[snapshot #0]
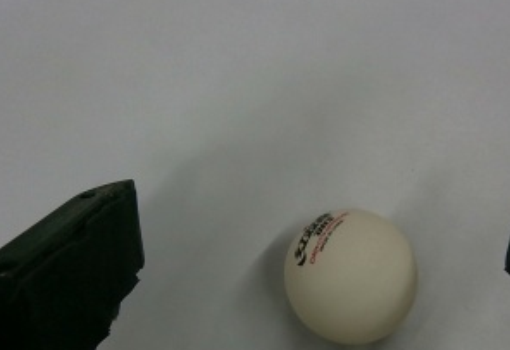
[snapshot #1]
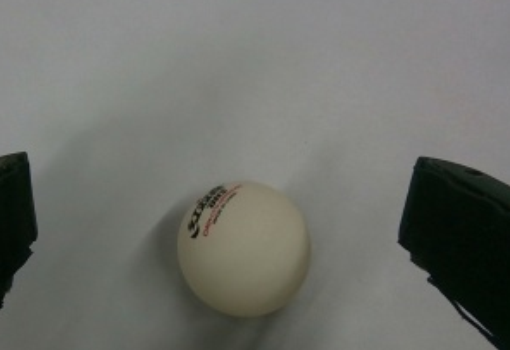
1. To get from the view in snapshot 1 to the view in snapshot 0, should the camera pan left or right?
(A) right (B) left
B
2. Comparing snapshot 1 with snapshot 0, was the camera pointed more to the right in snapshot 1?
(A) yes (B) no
A
